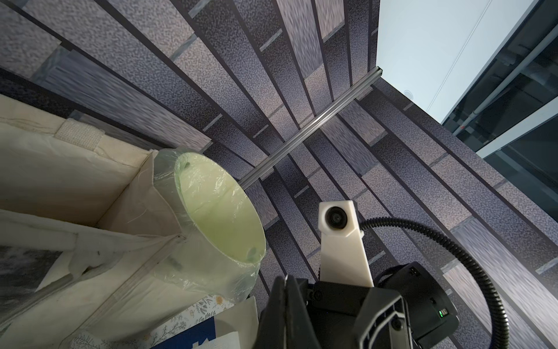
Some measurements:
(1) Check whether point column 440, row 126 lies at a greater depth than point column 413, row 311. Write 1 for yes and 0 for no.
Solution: 1
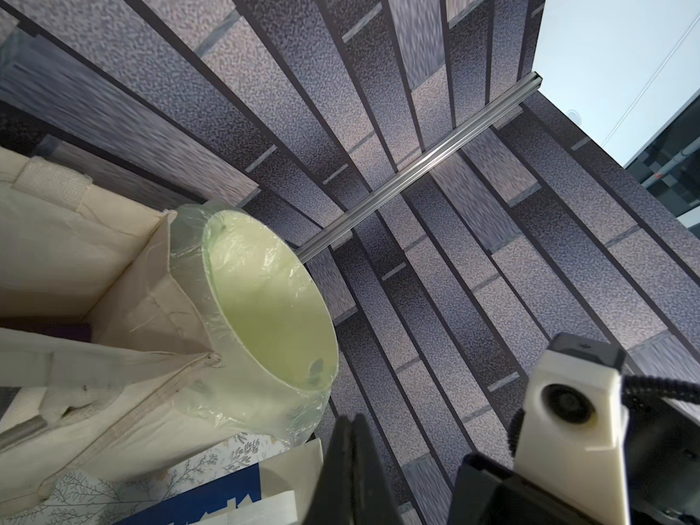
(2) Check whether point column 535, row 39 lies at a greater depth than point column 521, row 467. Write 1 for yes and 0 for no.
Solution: 1
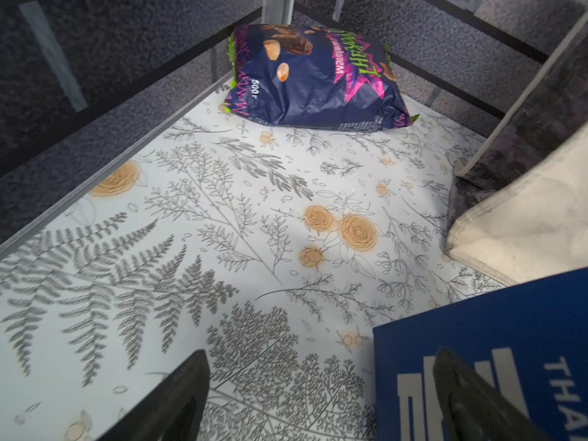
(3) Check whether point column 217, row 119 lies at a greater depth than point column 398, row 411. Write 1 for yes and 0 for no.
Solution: 1
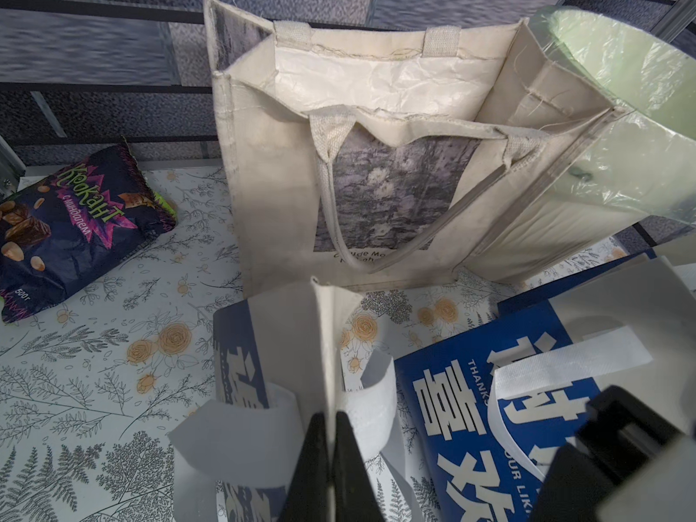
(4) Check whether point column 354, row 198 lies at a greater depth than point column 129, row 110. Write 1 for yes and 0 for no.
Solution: 0
